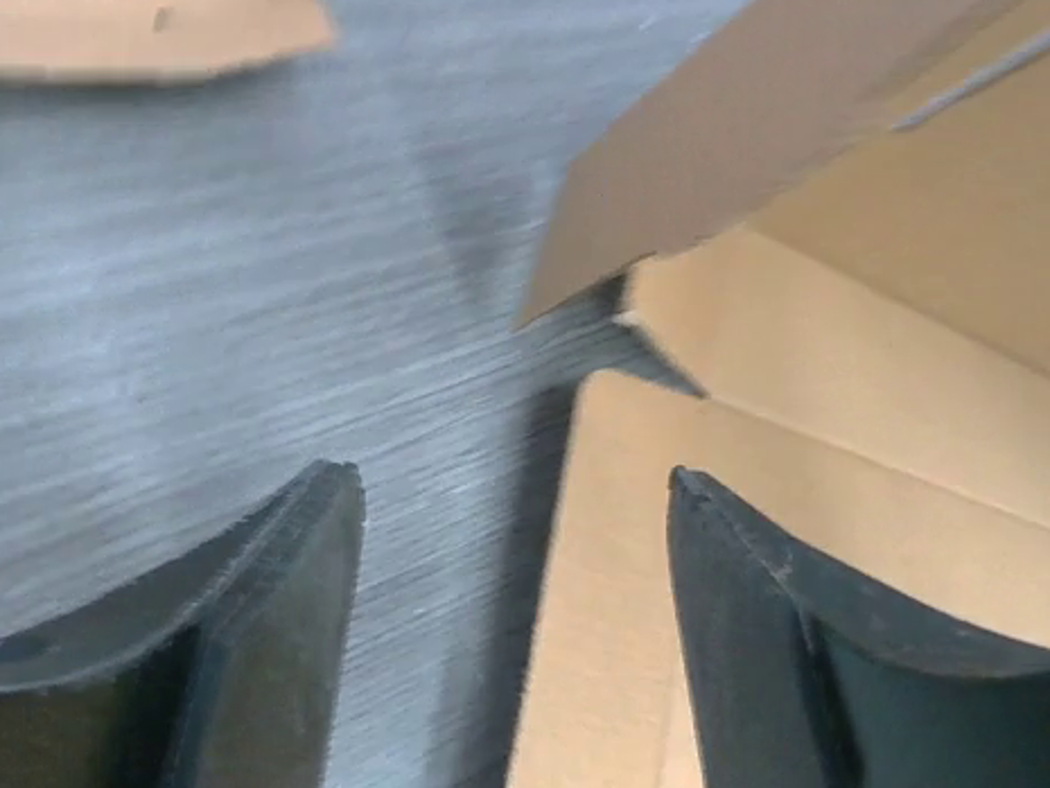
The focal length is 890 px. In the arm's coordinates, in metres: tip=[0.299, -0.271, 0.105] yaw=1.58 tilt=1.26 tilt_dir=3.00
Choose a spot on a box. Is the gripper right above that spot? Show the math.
Box: pixel (960, 156)
Spot straight below the gripper: (369, 558)
Offset right in the picture ~ 0.126 m
Offset up in the picture ~ 0.100 m
Picture right, in the arm's axes = (cos(yaw), sin(yaw)) = (cos(1.58), sin(1.58)) = (-0.009, 1.000)
Picture up, in the arm's axes = (-sin(yaw), cos(yaw)) = (-1.000, -0.009)
Move = offset right * picture right + offset up * picture up = 0.126 * (-0.009, 1.000) + 0.100 * (-1.000, -0.009) = (-0.101, 0.125) m
New position = tip + move = (0.299, -0.271) + (-0.101, 0.125) = (0.198, -0.146) m
Distance to move = sqrt((-0.101)**2 + 0.125**2) = 0.161 m
Lined up (within 0.02 m)? 0.161 >= 0.02, so no
